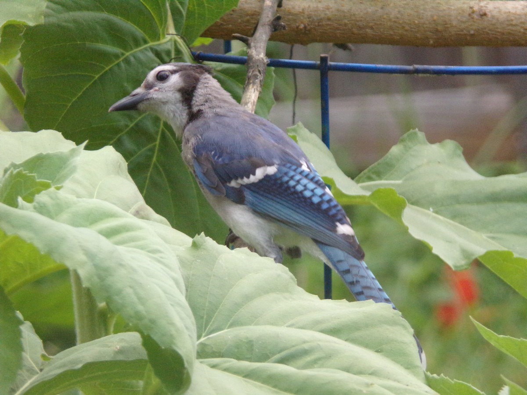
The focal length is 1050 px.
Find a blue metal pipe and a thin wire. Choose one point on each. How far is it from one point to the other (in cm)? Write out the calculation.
Blue metal pipe: at (326, 141), depth ≈ 71.1 cm
Thin wire: at (294, 87), depth ≈ 79.8 cm
Offset in the image plane ≈ 4.9 cm
Depth offset = 79.8 − 71.1 = 8.7 cm
Total distance = √(offset in the image plane² + depth offset²) = √(4.9² + 8.7²) = 10.0 cm
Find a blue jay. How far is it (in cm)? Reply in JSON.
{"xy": [254, 174], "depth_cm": 77.2}
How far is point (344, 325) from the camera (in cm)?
49.9
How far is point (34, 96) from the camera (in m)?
0.682
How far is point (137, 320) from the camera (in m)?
0.420
